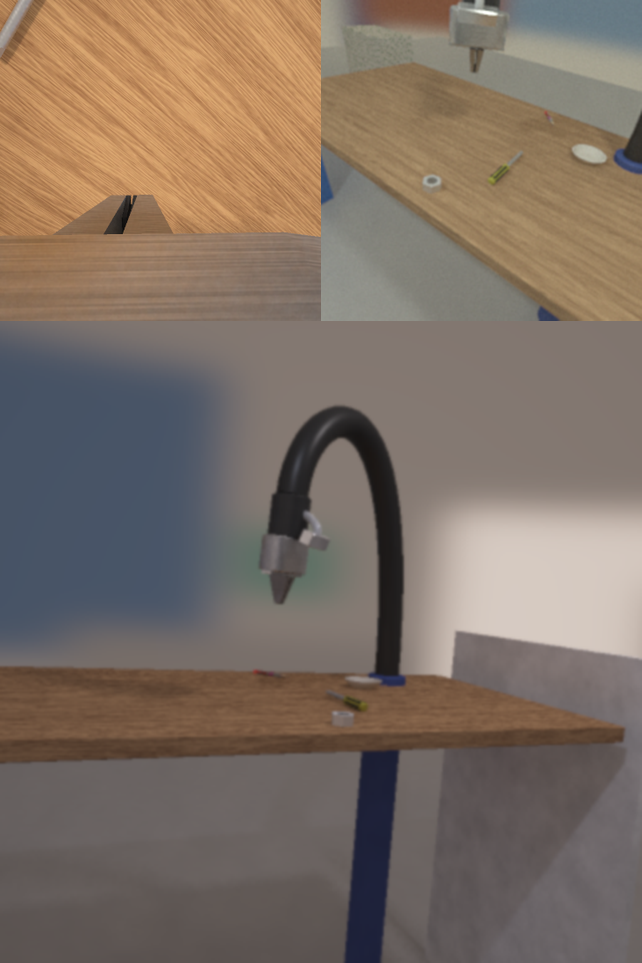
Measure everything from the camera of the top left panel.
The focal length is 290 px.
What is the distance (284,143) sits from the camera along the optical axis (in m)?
0.293

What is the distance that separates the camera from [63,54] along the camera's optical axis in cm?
25.6

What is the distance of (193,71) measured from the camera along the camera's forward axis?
0.864 ft

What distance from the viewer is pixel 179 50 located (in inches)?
10.08

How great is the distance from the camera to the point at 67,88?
0.879 feet

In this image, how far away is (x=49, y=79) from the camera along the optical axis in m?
0.265

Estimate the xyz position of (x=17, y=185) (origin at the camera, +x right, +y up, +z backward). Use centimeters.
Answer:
(-15.1, -2.6, -30.7)

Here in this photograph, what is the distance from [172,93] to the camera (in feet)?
0.890

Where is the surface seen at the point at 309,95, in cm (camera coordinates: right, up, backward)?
(14.4, 6.3, -27.4)

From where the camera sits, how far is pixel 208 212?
324 millimetres

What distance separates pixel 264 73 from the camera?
0.870ft
